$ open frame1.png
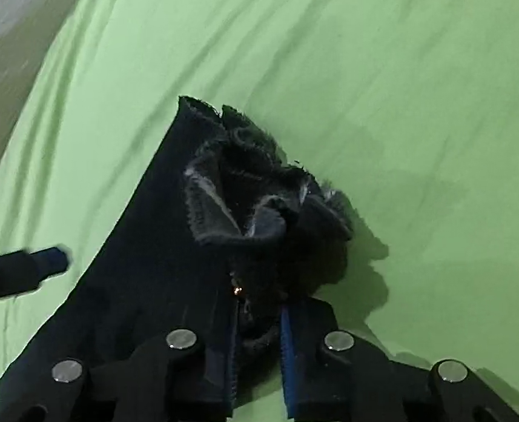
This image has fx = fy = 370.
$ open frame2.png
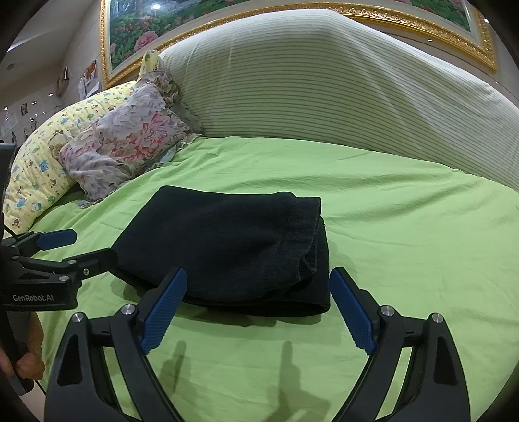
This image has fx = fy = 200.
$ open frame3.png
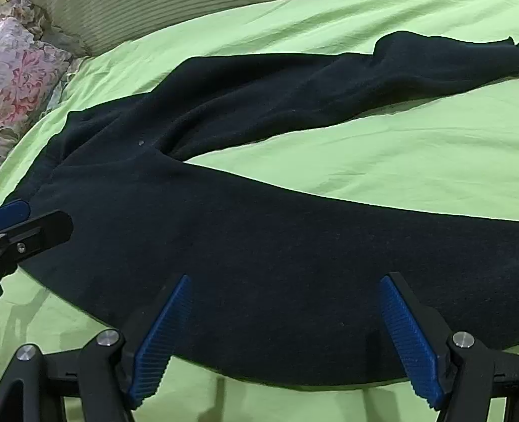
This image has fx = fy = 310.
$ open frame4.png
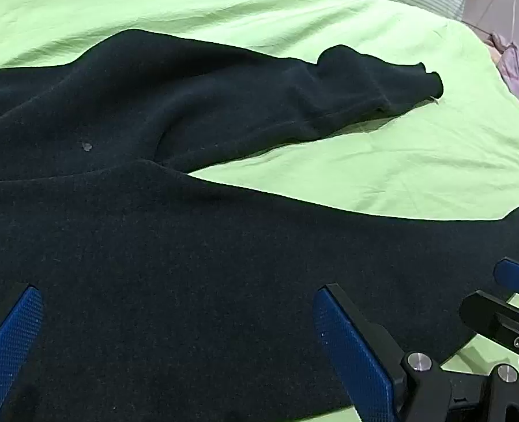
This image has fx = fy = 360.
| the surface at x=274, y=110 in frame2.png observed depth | 43.9 centimetres. |
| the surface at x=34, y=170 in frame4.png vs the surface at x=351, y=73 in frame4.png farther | The surface at x=351, y=73 in frame4.png. |
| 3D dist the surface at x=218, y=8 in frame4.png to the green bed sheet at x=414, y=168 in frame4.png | 28.9 centimetres. |
